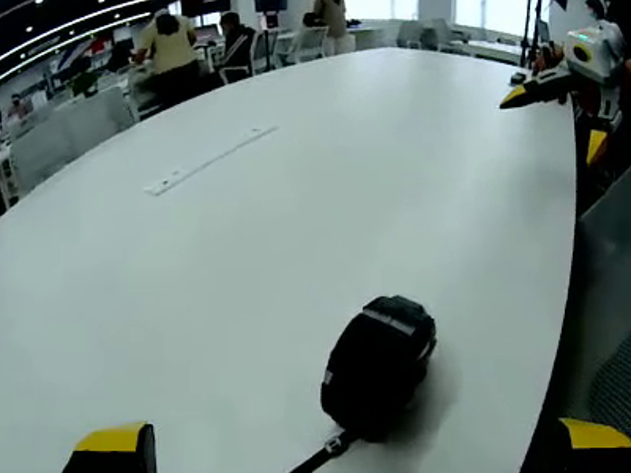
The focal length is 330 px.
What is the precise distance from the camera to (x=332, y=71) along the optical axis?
1.172 metres

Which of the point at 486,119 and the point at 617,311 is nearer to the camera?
the point at 617,311

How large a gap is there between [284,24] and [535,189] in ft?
19.170

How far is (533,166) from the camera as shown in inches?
18.77

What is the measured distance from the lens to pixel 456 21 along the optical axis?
4542 millimetres

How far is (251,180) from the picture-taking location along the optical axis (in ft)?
1.673

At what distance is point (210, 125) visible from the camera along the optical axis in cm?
78.7

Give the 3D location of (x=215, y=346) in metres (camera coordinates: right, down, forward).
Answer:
(-0.092, 0.095, 0.278)

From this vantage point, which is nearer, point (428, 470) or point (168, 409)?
point (428, 470)

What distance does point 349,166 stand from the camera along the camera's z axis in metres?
0.509

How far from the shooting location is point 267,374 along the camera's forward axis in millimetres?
250

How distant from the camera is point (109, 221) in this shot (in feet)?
1.599

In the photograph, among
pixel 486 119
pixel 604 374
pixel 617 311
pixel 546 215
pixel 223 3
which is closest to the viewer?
pixel 604 374

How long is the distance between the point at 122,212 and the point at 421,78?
99.7 centimetres

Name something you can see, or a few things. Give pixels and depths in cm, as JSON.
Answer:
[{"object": "tape measure", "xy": [380, 363], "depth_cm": 16.5}]

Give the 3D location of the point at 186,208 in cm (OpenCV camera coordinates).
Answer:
(-19.2, -4.3, 47.1)

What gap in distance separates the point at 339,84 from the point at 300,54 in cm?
310.8

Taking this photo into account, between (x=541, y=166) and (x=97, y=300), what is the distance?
0.704 m
